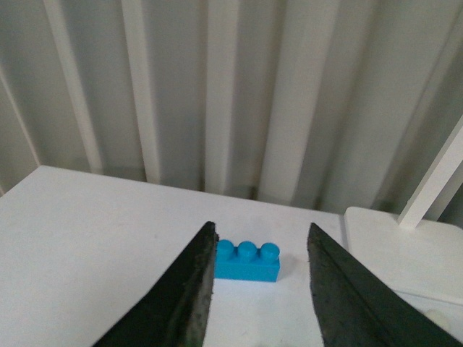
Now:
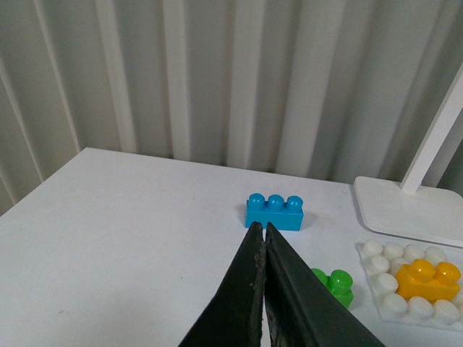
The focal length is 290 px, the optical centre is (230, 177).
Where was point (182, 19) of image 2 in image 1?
[143, 23]
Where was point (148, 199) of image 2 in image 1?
[103, 236]
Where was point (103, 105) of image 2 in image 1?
[63, 117]
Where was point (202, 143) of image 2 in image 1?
[174, 162]
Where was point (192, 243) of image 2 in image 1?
hidden
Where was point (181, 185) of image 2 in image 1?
[144, 216]
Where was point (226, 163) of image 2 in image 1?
[202, 185]
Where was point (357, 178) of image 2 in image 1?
[348, 209]
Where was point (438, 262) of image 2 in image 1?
hidden
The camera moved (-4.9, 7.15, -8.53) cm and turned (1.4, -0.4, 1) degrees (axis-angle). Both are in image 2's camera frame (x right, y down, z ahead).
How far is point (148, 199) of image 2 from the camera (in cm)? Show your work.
In image 1: (103, 236)
Lens distortion: small
Without the rotation = (103, 236) rotated by (-1.4, 0.4, -1) degrees = (106, 245)
Shift in y = 245 - 199 = 46 px
Pixels from centre = 245 - 177 = 68 px
Depth = (focal length * move down - pixels from centre * move ahead) / shift = (290 * 7.15 - 68 * (-8.53)) / 46 = (2073.5 - (-580.04)) / 46 = 2653.54 / 46 = 57.7 cm
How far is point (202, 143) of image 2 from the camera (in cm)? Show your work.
In image 1: (174, 162)
Lens distortion: small
Without the rotation = (174, 162) rotated by (-1.4, 0.4, -1) degrees = (176, 170)
Shift in y = 170 - 143 = 27 px
Pixels from centre = 170 - 177 = -7 px
Depth = (focal length * move down - pixels from centre * move ahead) / shift = (290 * 7.15 - (-7) * (-8.53)) / 27 = (2073.5 - 59.71) / 27 = 2013.79 / 27 = 74.6 cm
